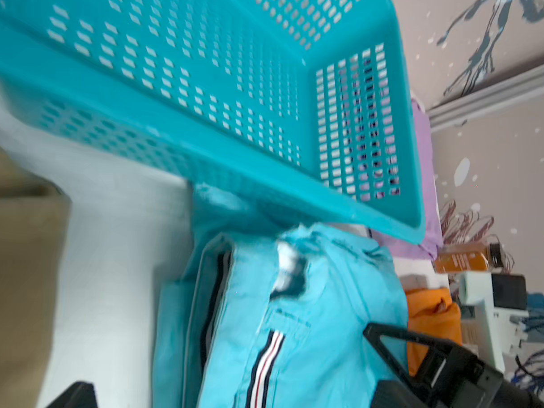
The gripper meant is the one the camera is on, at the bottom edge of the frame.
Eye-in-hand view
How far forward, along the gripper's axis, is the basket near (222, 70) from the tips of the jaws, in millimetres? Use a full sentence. Depth-wise, along the approach, the basket near (222, 70) lies in front of the fingers by 246 mm.
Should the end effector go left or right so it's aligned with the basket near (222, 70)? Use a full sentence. Relative to the gripper, the basket near (222, 70) is on the left.
